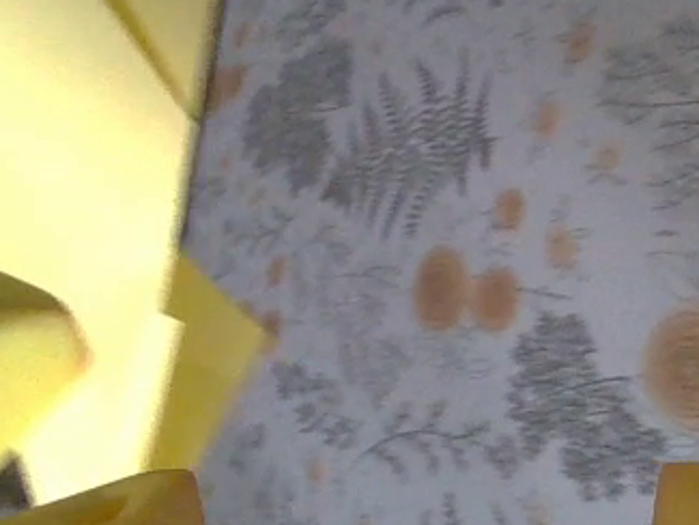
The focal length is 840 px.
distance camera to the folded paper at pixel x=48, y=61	6 in.
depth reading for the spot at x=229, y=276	24 in.
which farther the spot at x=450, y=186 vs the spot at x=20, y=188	The spot at x=450, y=186.
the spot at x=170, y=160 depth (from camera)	7 in.
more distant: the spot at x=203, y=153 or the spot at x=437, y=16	The spot at x=203, y=153.
